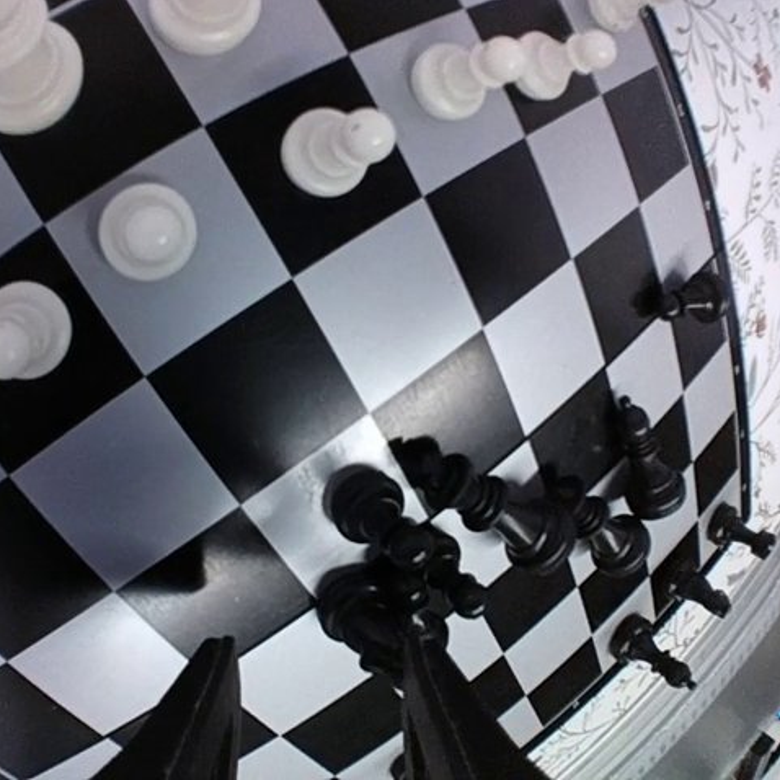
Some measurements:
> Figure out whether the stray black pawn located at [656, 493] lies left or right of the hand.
Right!
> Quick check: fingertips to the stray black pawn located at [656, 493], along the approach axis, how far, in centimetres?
It's 4.7 cm.
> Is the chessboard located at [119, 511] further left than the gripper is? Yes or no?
yes
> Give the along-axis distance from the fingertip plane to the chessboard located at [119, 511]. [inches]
0.6 in forward.
